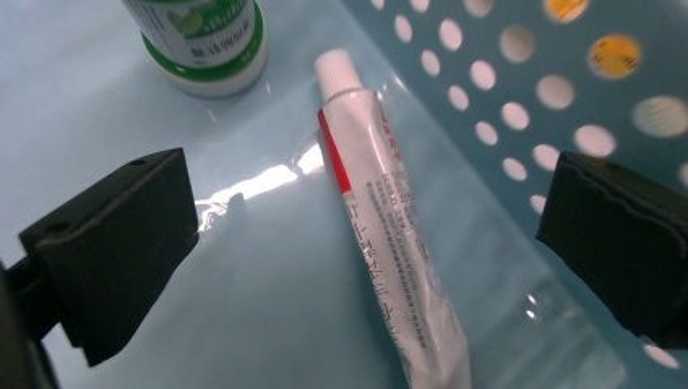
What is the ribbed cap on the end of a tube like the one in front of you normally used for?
It closes the tube and keeps its contents from leaking or drying out.

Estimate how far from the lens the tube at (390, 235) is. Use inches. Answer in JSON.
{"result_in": 4.3}

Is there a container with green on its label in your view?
Yes, I can see a white container with green on its label.

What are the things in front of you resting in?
A blue-grey plastic basket with holes in its side

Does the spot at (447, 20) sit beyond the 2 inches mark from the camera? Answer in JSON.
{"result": true}

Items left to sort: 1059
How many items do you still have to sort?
1059 items

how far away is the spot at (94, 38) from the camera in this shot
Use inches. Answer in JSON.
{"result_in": 5.1}

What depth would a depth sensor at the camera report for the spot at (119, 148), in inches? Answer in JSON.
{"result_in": 4.9}

